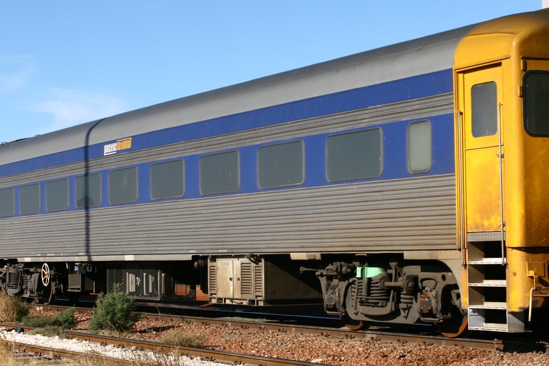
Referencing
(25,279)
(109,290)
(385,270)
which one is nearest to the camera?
(385,270)

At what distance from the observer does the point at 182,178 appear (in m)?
15.4

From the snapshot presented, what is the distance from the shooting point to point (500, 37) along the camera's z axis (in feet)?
32.2

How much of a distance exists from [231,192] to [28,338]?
413 cm

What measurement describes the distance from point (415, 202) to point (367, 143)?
1.22 m

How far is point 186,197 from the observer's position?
1522 centimetres

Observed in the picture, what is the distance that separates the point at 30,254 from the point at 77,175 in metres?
2.93

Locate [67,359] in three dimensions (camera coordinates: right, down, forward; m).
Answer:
(-2.69, 2.29, 11.09)

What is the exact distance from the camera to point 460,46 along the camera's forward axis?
1029cm

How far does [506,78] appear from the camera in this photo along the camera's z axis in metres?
9.70

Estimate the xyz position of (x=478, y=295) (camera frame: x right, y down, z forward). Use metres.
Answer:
(2.41, 1.33, 9.96)

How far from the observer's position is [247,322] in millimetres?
14497

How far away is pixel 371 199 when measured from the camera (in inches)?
452

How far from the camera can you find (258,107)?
1364 cm

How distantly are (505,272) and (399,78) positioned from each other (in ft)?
9.65

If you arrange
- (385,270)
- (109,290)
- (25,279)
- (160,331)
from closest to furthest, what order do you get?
(385,270)
(160,331)
(109,290)
(25,279)

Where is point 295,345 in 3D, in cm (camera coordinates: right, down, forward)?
(30, 231, 1205)

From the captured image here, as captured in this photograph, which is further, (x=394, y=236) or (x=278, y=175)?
(x=278, y=175)

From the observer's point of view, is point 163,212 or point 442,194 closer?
point 442,194

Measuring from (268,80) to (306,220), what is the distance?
8.60ft

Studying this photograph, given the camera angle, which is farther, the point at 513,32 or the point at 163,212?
the point at 163,212

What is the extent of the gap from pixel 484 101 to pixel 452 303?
2.69m

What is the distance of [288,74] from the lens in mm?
13442
